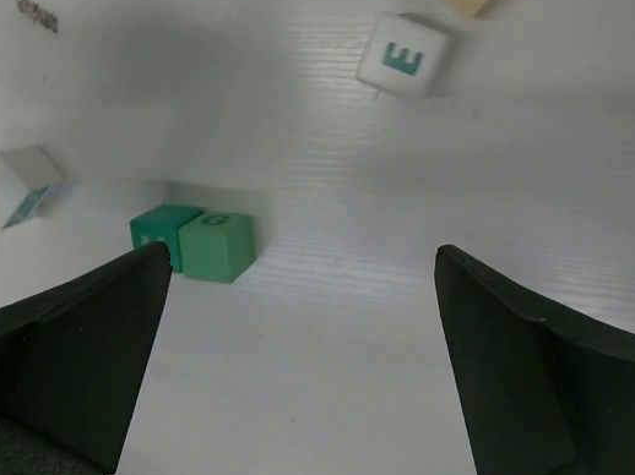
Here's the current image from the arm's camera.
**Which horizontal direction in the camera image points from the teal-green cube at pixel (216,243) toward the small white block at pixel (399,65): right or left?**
right

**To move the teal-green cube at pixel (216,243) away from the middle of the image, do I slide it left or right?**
left

